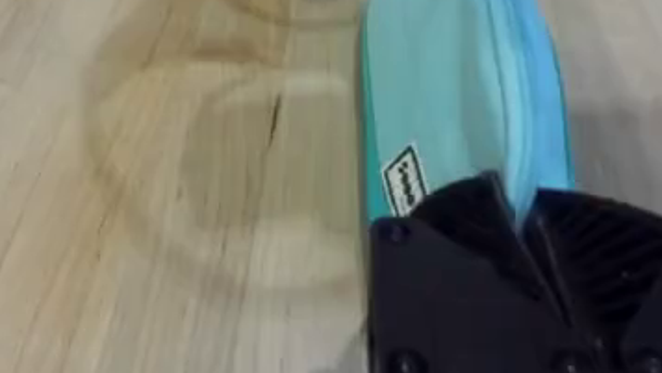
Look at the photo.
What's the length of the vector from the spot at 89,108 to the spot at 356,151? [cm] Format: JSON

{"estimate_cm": 12.3}

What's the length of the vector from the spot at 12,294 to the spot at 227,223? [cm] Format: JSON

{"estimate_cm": 8.2}

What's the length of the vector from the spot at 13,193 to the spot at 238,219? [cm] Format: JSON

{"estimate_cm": 9.2}

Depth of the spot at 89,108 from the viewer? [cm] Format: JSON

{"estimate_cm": 31.1}

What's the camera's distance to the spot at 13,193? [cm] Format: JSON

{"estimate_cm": 28.2}

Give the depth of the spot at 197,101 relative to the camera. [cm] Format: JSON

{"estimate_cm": 31.8}

